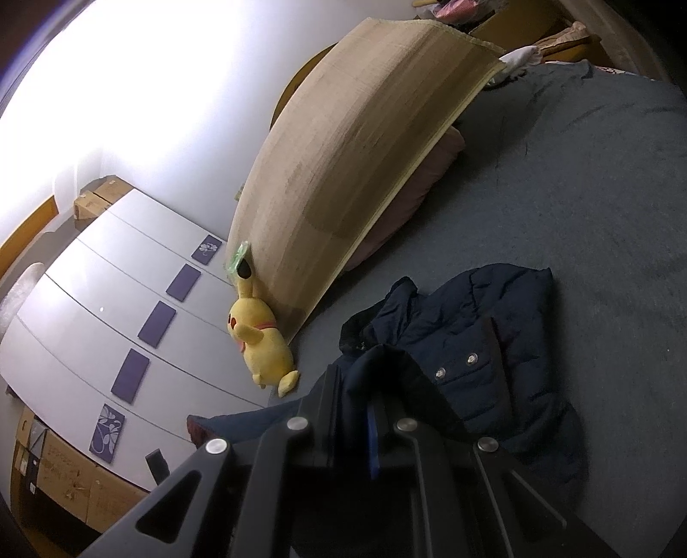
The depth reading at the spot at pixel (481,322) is 25.6 centimetres.
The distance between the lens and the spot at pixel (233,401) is 151.0 centimetres.
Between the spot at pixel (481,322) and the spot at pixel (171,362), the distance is 172.8 centimetres.
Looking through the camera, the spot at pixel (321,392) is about 9.8 centimetres away.
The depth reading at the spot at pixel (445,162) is 50.5 centimetres.
